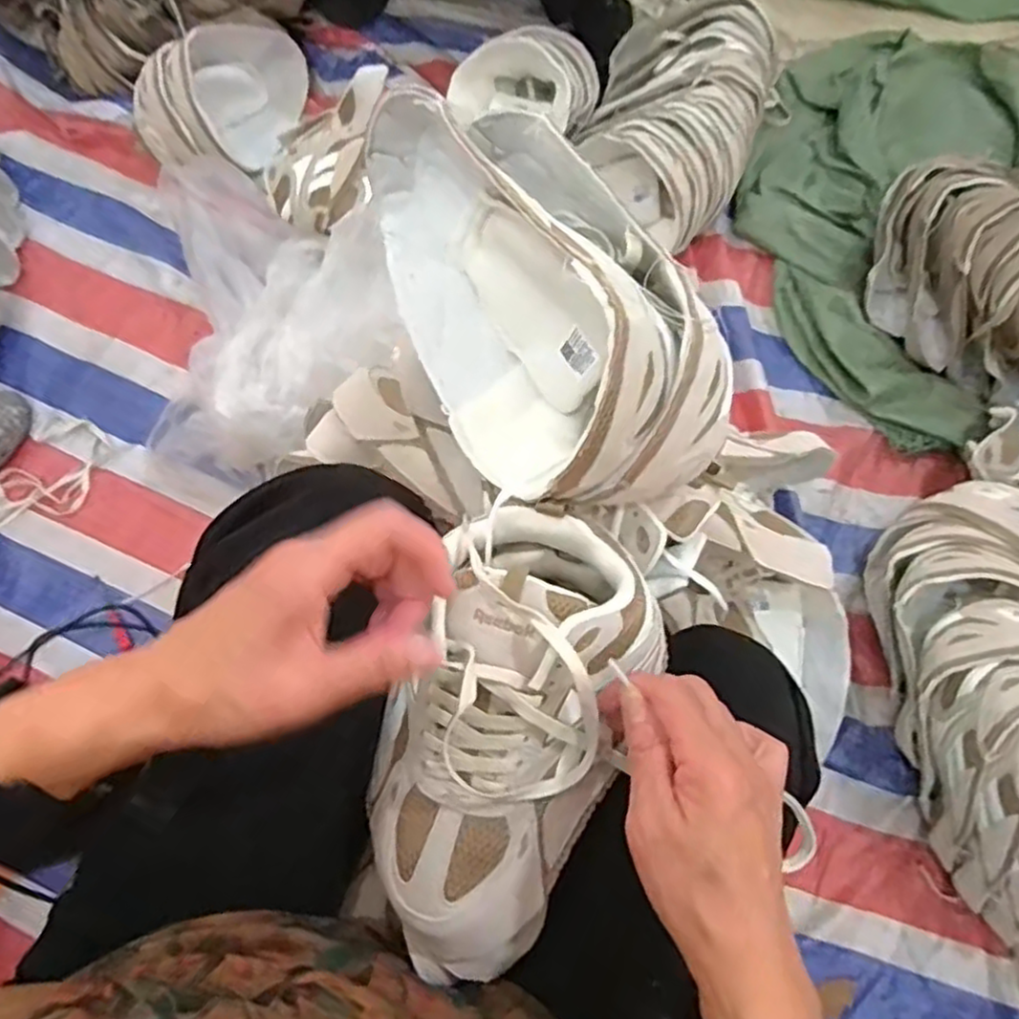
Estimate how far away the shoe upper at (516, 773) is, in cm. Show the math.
Edge pixels: (587, 522), (423, 979)
Real span ~ 26.6 cm
Span in pixels = sqrt((587 - 423)**2 + (979 - 522)**2) = 486 px
Focal length ~ 700 px
Distance from the camera = focal length * real span / span in pixels = 700 * 26.6 / 486 = 38.3 cm
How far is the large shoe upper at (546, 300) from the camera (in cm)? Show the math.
Edge pixels: (414, 83), (624, 502)
Real span ~ 26.6 cm
Span in pixels = sqrt((624 - 414)**2 + (502 - 83)**2) = 469 px
Distance from the camera = focal length * real span / span in pixels = 700 * 26.6 / 469 = 39.7 cm
